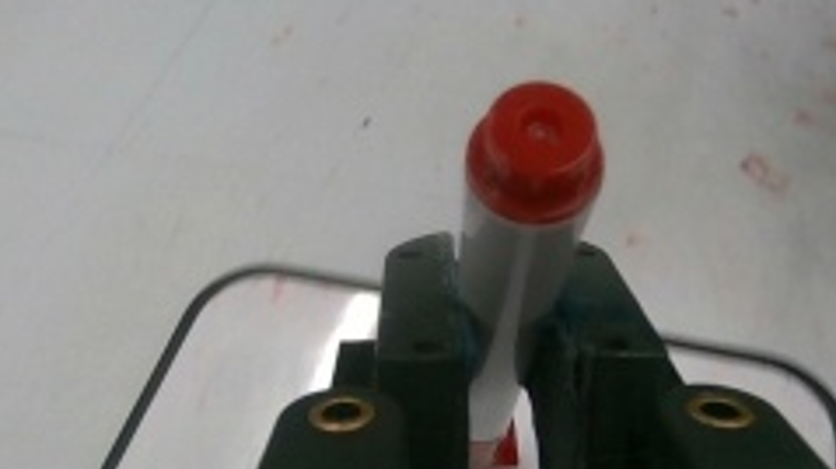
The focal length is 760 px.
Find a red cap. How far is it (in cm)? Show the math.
Location: (536, 169)
Edge pixels: (533, 82), (533, 222)
Size in the image = 222 - 82 = 140 px
Real size ≈ 1.3 cm
Depth = focal length * real size / size in the image = 760 * 1.3 / 140 = 7.1 cm
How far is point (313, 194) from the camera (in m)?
0.220
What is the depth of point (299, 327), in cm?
19.1
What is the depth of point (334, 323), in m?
0.191
